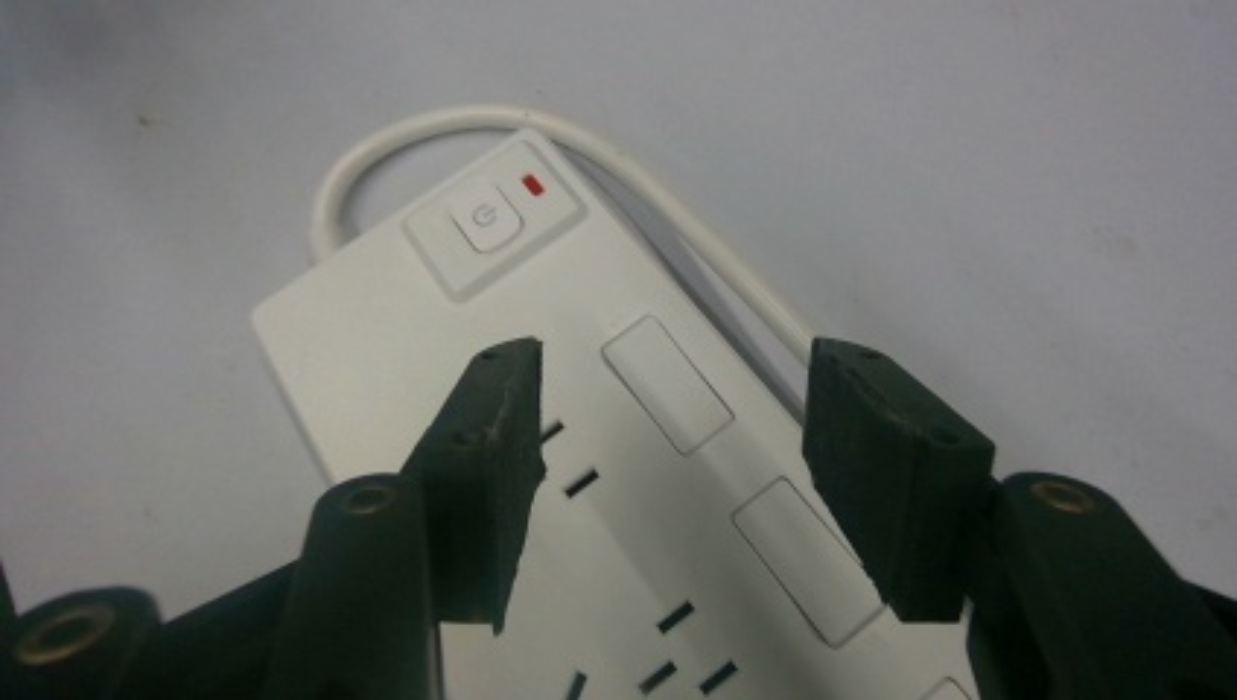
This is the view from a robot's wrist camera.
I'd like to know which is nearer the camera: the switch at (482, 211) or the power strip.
The power strip
